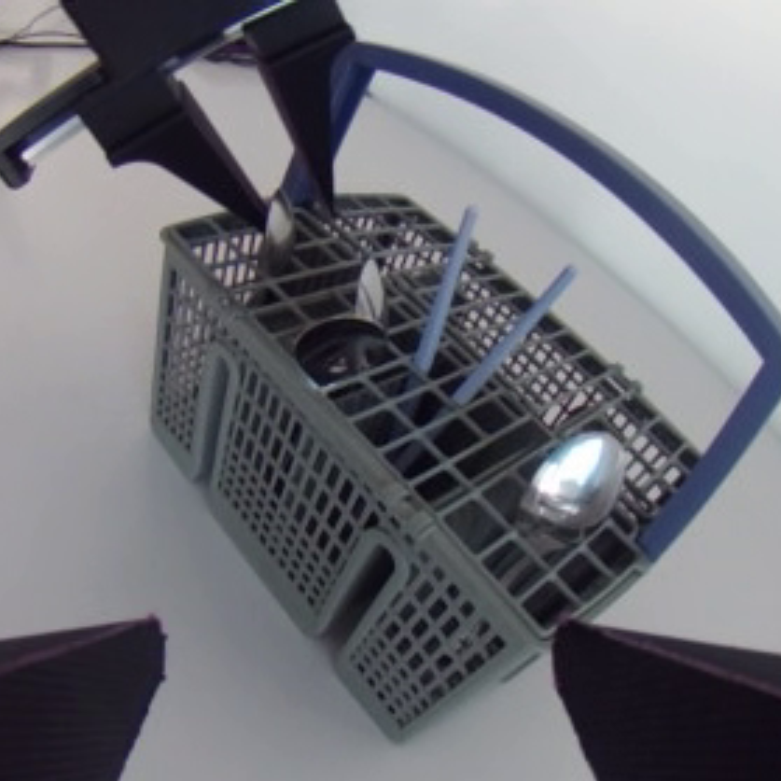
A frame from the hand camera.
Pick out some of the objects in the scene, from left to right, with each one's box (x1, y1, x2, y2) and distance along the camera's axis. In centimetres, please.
silver metal spoon: [260, 193, 297, 277]; 23.7 cm
silver metal spoon: [518, 431, 627, 549]; 18.3 cm

